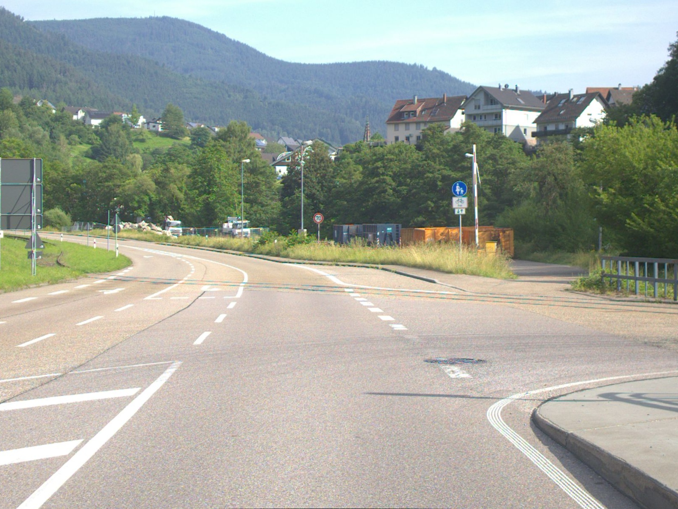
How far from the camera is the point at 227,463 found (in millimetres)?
9800

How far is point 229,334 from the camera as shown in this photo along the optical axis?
2263 centimetres

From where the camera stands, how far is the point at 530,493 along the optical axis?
861 cm

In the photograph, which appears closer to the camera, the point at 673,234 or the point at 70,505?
the point at 70,505

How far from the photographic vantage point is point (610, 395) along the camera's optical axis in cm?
1389

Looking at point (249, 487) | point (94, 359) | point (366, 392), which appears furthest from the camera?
point (94, 359)

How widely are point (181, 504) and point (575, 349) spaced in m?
12.5

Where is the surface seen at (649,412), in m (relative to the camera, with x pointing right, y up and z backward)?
(2.50, -1.27, -11.74)

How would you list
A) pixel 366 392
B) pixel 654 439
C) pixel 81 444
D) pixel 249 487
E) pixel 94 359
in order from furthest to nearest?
pixel 94 359 > pixel 366 392 > pixel 81 444 > pixel 654 439 > pixel 249 487

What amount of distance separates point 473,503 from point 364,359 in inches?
380

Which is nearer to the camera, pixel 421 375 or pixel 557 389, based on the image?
pixel 557 389

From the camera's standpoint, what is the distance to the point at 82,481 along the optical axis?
29.7ft

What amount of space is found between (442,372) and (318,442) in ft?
18.9

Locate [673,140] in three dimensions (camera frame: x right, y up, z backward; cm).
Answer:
(1463, 497, -6372)

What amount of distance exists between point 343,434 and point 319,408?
1.71 metres

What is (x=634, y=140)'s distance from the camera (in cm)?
6321

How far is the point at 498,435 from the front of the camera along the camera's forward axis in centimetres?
1104

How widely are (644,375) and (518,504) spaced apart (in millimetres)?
8420

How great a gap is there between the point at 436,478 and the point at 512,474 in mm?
572

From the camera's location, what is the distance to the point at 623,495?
28.2 ft

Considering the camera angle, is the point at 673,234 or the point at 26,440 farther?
the point at 673,234

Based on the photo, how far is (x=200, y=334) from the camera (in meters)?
22.8

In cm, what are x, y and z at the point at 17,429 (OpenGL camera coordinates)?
(-254, -137, -1148)
